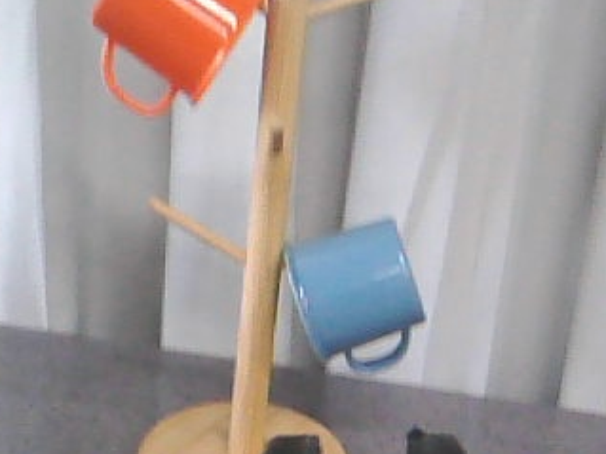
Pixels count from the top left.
How far are the surface at (479, 59) and the surface at (553, 371) from each other?
0.250 m.

How far are the surface at (152, 424) and the surface at (21, 384) from each other?
0.102 m.

How far are the surface at (380, 416) and the surface at (603, 282) from each other?
0.190 m.

